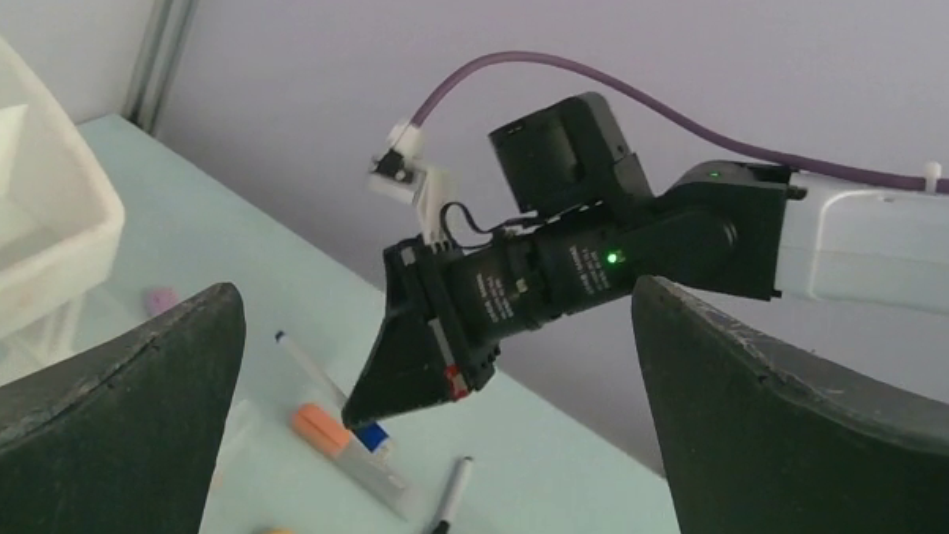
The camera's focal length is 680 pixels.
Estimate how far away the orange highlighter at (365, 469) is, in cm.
50.2
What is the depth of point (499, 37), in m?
0.627
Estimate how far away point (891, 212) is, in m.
0.295
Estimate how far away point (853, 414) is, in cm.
7.3
